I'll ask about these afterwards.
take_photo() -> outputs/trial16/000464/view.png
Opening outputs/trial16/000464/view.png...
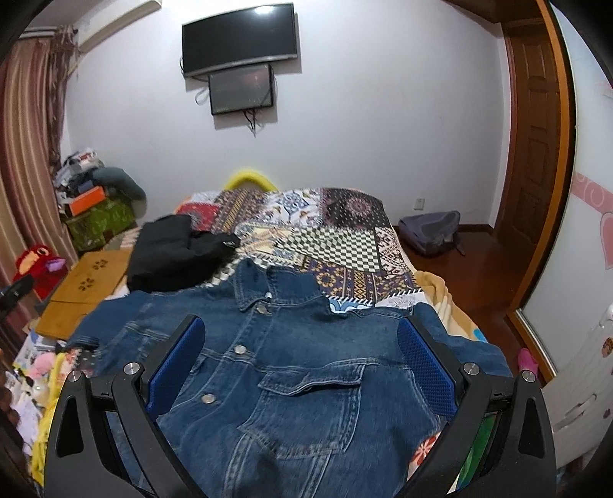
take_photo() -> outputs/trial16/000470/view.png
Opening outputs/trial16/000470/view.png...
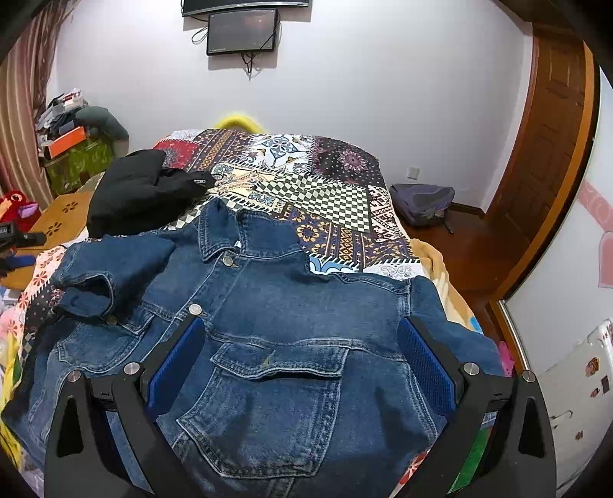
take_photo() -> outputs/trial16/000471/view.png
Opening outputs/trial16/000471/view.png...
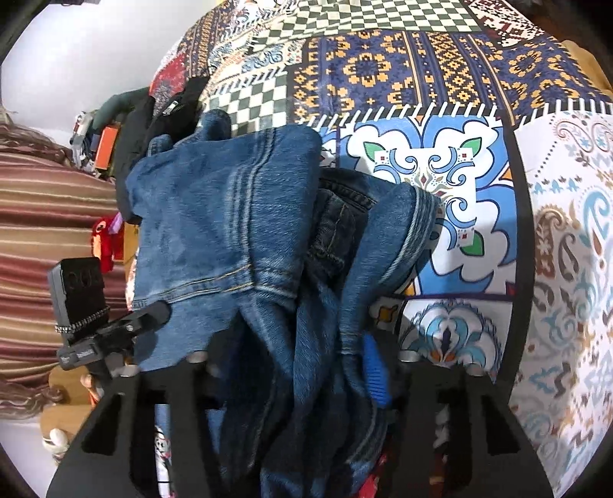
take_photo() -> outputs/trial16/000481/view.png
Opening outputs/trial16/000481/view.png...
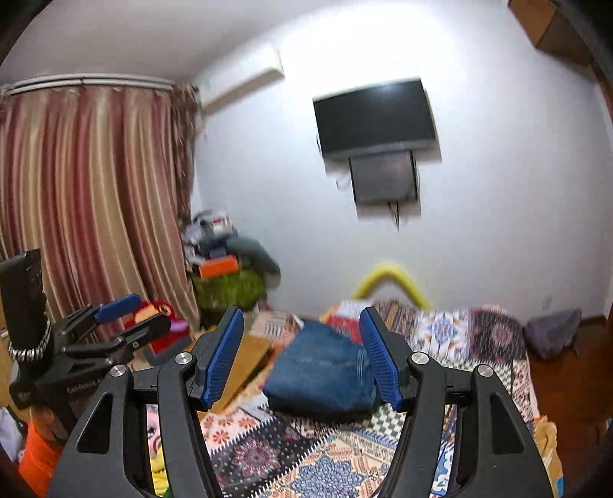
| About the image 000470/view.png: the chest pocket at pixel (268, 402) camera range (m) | 0.167 |
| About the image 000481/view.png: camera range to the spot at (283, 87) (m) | 1.454 |
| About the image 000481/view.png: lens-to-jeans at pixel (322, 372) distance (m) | 0.469 |
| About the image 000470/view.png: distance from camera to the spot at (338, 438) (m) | 0.129 |
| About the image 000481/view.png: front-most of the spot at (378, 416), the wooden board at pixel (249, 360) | spot at (378, 416) |
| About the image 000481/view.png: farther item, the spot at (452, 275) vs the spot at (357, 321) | spot at (452, 275) |
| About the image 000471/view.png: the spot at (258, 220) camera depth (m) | 0.102 |
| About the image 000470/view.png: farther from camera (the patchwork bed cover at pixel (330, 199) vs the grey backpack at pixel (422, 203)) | grey backpack |
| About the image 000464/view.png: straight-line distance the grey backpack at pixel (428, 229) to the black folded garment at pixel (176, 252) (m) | 1.450 |
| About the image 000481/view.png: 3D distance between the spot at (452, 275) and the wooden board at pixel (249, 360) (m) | 1.268 |
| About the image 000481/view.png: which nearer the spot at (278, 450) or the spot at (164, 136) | spot at (278, 450) |
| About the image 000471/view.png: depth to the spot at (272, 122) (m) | 0.178 |
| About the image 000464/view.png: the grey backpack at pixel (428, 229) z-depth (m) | 1.380 |
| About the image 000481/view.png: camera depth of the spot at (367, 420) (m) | 0.401 |
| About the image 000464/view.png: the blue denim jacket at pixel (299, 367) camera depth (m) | 0.293 |
